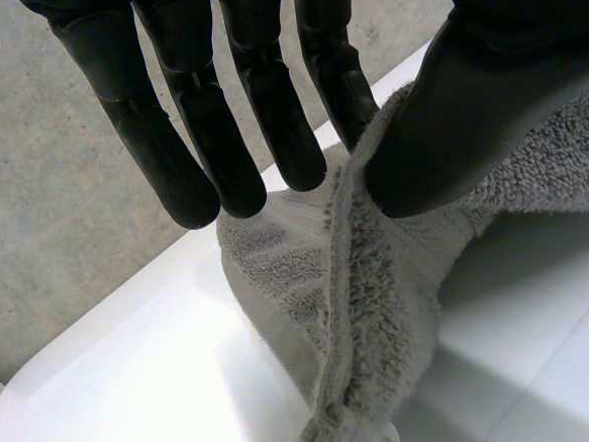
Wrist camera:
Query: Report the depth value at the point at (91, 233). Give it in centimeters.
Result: 56.4 cm.
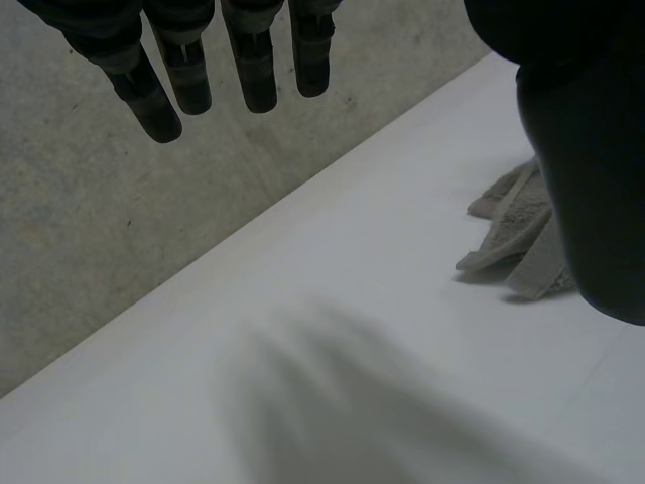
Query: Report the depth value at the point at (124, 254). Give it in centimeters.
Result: 56.3 cm.
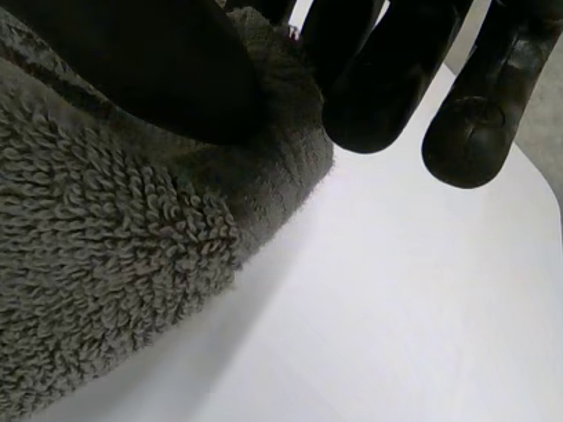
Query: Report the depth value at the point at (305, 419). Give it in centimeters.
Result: 24.0 cm.
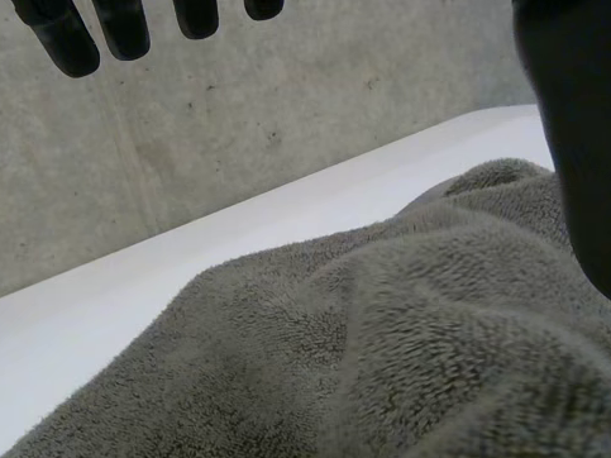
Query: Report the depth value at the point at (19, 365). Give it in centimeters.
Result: 37.4 cm.
